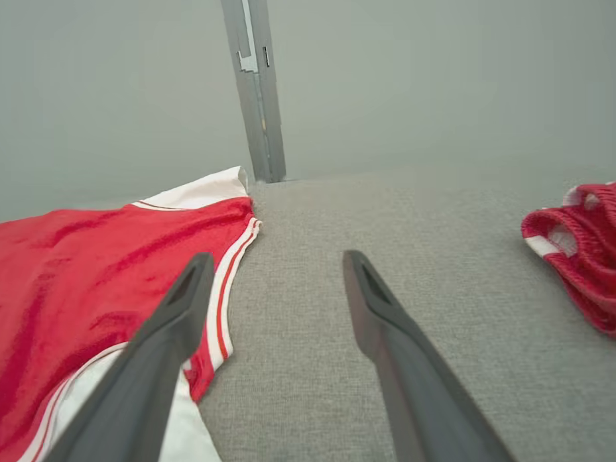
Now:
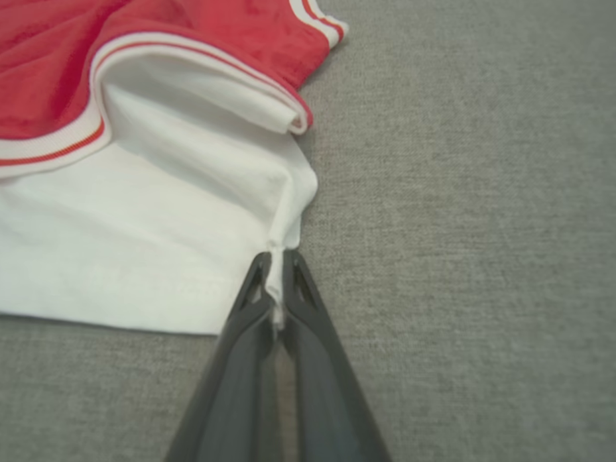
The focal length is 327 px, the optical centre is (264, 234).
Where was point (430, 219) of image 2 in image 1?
[336, 425]
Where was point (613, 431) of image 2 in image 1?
out of view
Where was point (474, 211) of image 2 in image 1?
[361, 419]
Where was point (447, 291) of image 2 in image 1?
out of view
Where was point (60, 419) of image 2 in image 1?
out of view
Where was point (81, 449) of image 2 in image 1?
out of view
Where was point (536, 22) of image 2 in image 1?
[410, 271]
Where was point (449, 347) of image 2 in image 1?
out of view
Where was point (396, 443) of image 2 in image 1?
out of view
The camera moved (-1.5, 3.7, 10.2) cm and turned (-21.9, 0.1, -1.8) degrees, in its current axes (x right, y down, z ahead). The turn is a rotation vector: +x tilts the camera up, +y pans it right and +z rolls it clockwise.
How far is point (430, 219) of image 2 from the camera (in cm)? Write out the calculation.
Same point in image 1: (336, 425)
Lens distortion: small
Without the rotation = (336, 425) rotated by (21.9, -0.1, 1.8) degrees = (323, 284)
Shift in x = 323 − 430 = -107 px
Pixels from centre = 323 − 264 = 59 px
Depth = (focal length × move right − pixels from centre × move ahead) ÷ shift = (327 × (-1.5) − 59 × 10.2) ÷ (-107) = (-490.5 − 601.8) ÷ (-107) = -1092.3 ÷ (-107) = 10.2 cm
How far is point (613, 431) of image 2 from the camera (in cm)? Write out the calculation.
Same point in image 1: out of view, so can't triangulate
Estimated depth ≈ 7.1 cm
